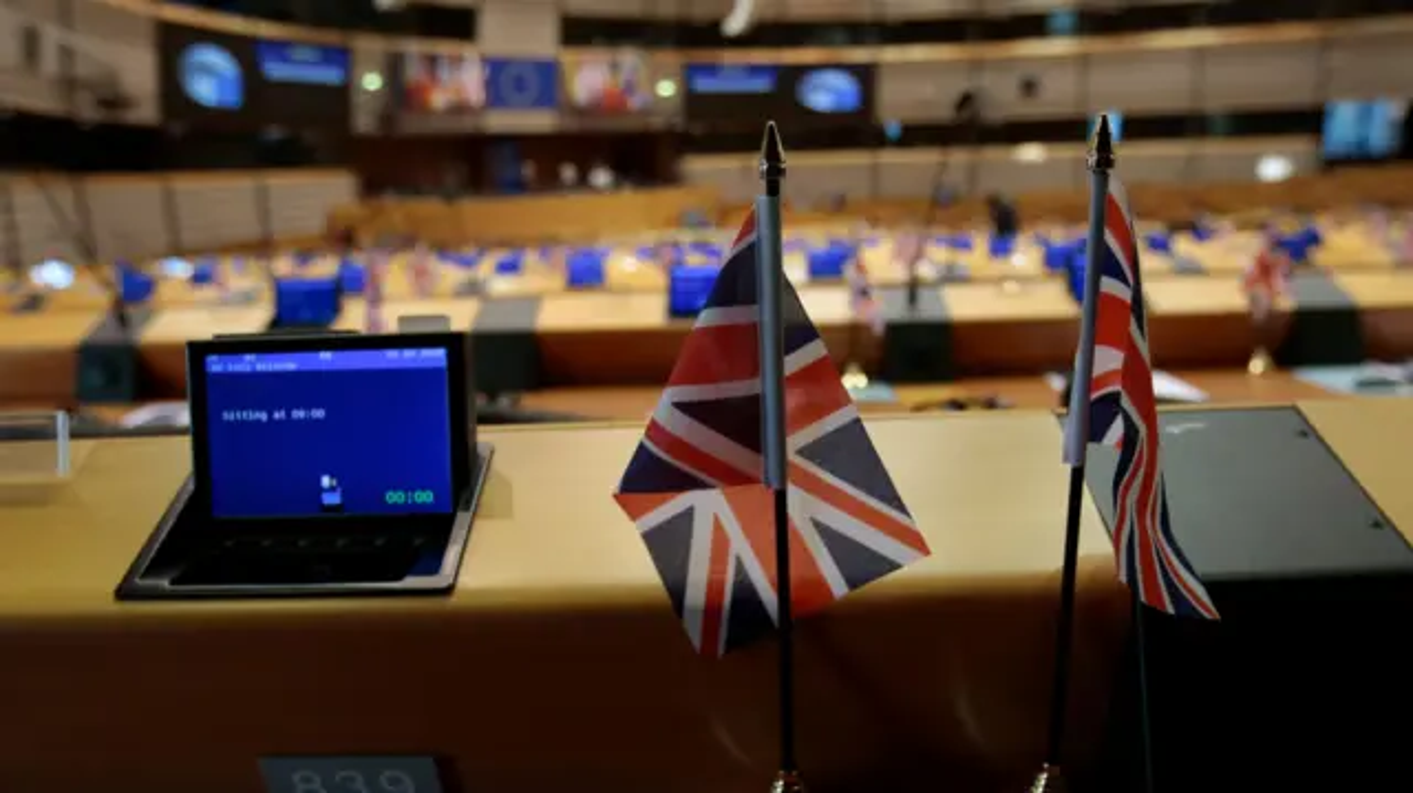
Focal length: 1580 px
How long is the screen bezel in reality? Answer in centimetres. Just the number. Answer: 16.2
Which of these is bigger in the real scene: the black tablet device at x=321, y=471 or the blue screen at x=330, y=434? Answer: black tablet device
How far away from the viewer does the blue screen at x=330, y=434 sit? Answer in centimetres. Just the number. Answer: 92.8
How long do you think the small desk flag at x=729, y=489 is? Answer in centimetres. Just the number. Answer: 20.9
